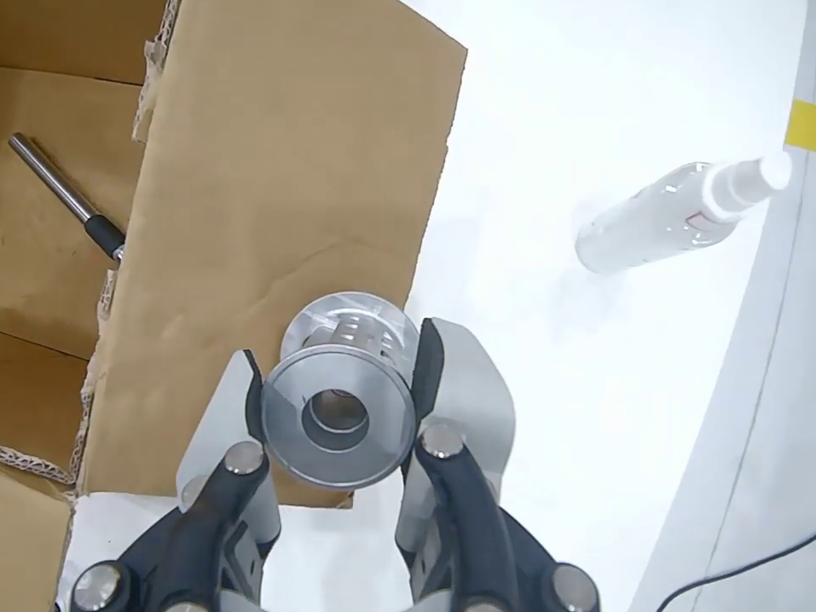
The white spray bottle measures 3.7 cm across.
Measured from the camera, the white spray bottle is 17.7 cm away.
